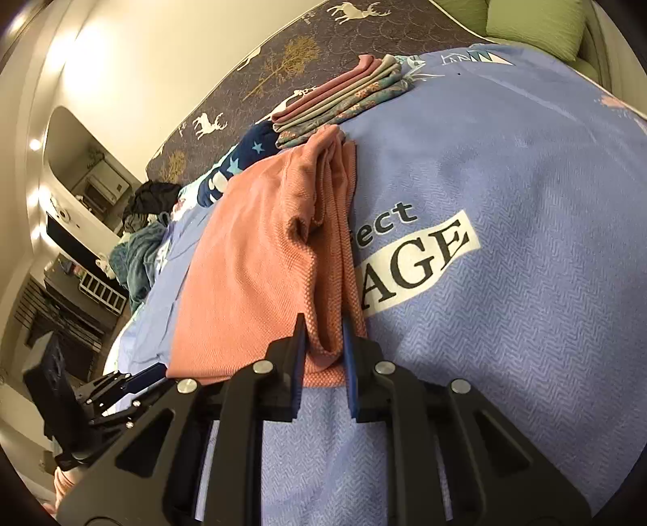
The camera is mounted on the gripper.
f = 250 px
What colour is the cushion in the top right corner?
Green
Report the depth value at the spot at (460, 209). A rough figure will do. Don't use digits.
Twelve centimetres
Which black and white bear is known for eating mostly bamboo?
The giant panda eats mostly bamboo.
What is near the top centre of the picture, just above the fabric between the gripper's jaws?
It is a small stack of neatly folded cloths.
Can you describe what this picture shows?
A black two-jawed gripper is holding an orange piece of fabric over a blue surface with printed lettering, with folded cloths and other items of laundry nearby.
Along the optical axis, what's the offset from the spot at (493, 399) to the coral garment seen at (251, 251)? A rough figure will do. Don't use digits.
Twelve centimetres
